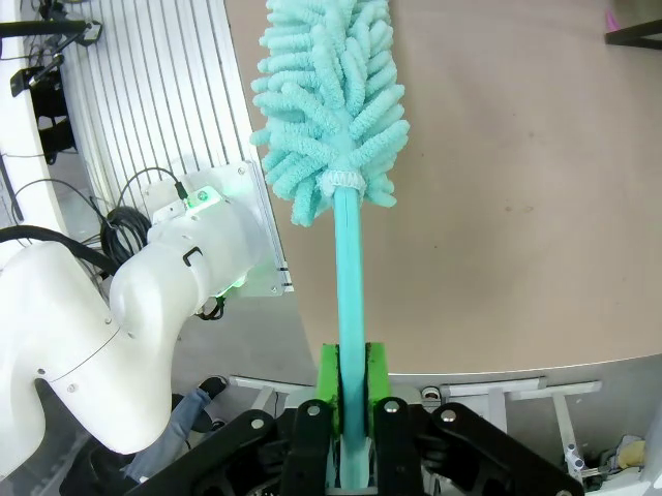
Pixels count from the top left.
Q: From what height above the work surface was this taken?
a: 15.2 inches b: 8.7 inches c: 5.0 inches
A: a: 15.2 inches
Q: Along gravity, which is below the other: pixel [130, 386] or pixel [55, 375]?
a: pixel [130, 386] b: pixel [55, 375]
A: a: pixel [130, 386]
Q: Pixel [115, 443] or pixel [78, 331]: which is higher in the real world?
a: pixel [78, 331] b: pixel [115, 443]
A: b: pixel [115, 443]
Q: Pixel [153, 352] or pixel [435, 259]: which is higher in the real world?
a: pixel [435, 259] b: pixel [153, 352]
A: b: pixel [153, 352]
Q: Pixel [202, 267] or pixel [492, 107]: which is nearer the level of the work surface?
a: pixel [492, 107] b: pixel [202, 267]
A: a: pixel [492, 107]
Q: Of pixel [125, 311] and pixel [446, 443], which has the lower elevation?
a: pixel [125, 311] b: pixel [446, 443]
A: a: pixel [125, 311]
